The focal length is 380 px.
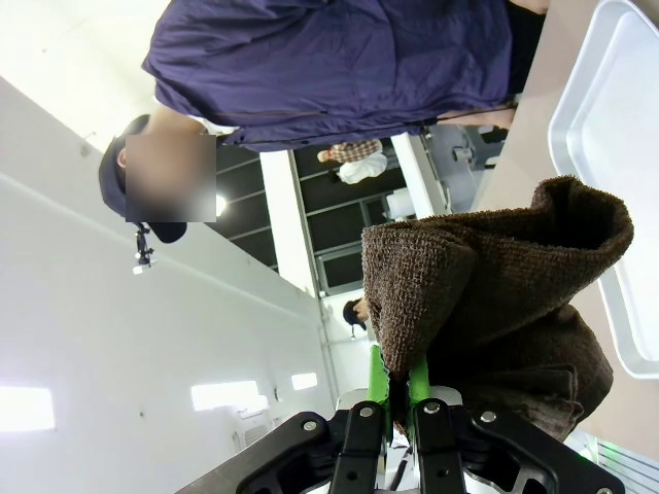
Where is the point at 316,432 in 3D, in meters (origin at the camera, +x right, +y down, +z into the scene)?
(-0.002, 0.046, 0.092)

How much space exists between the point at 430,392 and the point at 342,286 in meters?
6.132

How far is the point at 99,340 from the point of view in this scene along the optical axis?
1668 mm

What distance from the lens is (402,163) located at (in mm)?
2247

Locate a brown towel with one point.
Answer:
[484,298]

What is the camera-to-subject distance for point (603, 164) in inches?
14.14

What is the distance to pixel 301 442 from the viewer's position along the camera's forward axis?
89 mm

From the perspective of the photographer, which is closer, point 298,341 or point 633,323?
point 633,323

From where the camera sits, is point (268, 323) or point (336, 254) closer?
point (268, 323)

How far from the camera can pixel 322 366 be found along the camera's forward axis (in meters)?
5.673

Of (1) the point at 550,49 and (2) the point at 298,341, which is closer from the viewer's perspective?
(1) the point at 550,49

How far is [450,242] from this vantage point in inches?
4.13

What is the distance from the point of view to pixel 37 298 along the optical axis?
4.363 ft

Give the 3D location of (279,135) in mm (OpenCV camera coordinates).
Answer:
(-89, -244, 716)

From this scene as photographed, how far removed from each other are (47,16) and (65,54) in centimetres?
51.6

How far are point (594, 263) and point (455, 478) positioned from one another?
0.249 ft

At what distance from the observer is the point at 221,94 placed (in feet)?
1.867

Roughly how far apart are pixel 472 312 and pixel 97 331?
1.998 metres
